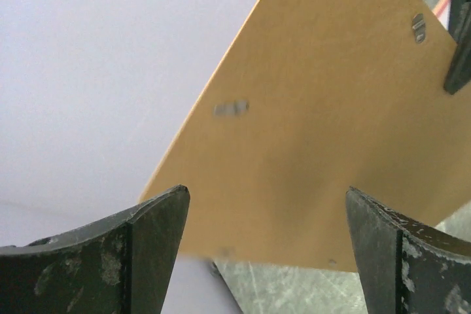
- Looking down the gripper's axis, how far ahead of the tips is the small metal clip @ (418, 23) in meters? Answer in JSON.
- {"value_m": 0.113}
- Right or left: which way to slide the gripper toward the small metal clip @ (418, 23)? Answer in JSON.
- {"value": "right"}
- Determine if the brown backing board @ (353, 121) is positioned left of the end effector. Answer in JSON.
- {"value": false}
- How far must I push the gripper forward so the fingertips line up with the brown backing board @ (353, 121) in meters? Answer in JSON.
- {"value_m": 0.086}
